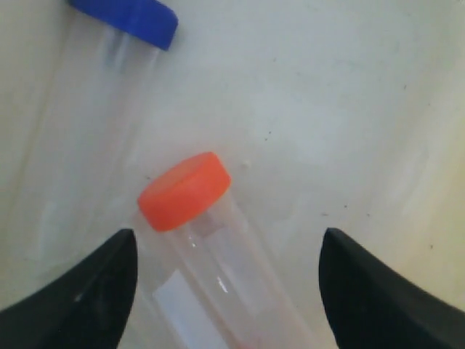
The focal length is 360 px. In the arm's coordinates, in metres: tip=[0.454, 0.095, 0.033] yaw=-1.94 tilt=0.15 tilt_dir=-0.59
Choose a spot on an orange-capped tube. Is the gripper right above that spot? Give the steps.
Orange-capped tube: pixel (216, 233)
Spot straight below the gripper: (227, 225)
Offset right in the picture ≈ -0.004 m
Offset up in the picture ≈ -0.003 m
Picture right, in the arm's axes = (cos(yaw), sin(yaw)) = (cos(-1.94), sin(-1.94)) = (-0.361, -0.933)
Picture up, in the arm's axes = (-sin(yaw), cos(yaw)) = (0.933, -0.361)
Move = offset right · picture right + offset up · picture up = -0.004 · (-0.361, -0.933) + (-0.003) · (0.933, -0.361) = (-0.001, 0.005) m
New position = tip + move = (0.454, 0.095) + (-0.001, 0.005) = (0.453, 0.100) m
Distance to move = √((-0.001)² + 0.005²) = 0.005 m
Lined up (within 0.02 m)? 0.005 < 0.02, so yes
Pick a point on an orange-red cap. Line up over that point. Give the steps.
Orange-red cap: pixel (184, 192)
Spot straight below the gripper: (227, 225)
Offset right in the picture ≈ -0.016 m
Offset up in the picture ≈ 0.021 m
Picture right, in the arm's axes = (cos(yaw), sin(yaw)) = (cos(-1.94), sin(-1.94)) = (-0.361, -0.933)
Picture up, in the arm's axes = (-sin(yaw), cos(yaw)) = (0.933, -0.361)
Move = offset right · picture right + offset up · picture up = -0.016 · (-0.361, -0.933) + 0.021 · (0.933, -0.361) = (0.025, 0.007) m
New position = tip + move = (0.454, 0.095) + (0.025, 0.007) = (0.479, 0.102) m
Distance to move = √(0.025² + 0.007²) = 0.026 m
Lined up to begin with (within 0.02 m)? 0.026 ≥ 0.02, so no
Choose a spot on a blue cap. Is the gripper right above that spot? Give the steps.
Blue cap: pixel (147, 19)
Spot straight below the gripper: (227, 225)
Offset right in the picture ≈ -0.028 m
Offset up in the picture ≈ 0.075 m
Picture right, in the arm's axes = (cos(yaw), sin(yaw)) = (cos(-1.94), sin(-1.94)) = (-0.361, -0.933)
Picture up, in the arm's axes = (-sin(yaw), cos(yaw)) = (0.933, -0.361)
Move = offset right · picture right + offset up · picture up = -0.028 · (-0.361, -0.933) + 0.075 · (0.933, -0.361) = (0.080, -0.001) m
New position = tip + move = (0.454, 0.095) + (0.080, -0.001) = (0.534, 0.094) m
Distance to move = √(0.080² + (-0.001)²) = 0.080 m
Lined up (within 0.02 m)? 0.080 ≥ 0.02, so no
